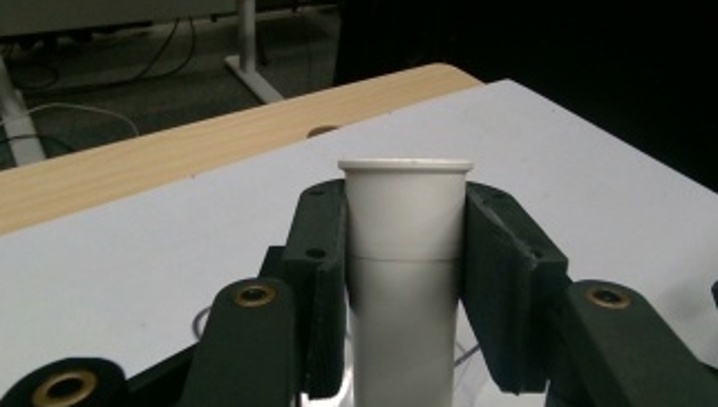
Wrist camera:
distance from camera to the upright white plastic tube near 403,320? The upright white plastic tube near 403,320 sits about 99 mm away.
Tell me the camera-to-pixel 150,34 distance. That's 1983 mm.
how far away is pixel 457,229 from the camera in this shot Its depth is about 100 mm.
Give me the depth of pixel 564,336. About 72 mm.
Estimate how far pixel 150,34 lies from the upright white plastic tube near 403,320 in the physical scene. Around 2183 mm.
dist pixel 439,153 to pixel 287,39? Looks like 1853 mm.
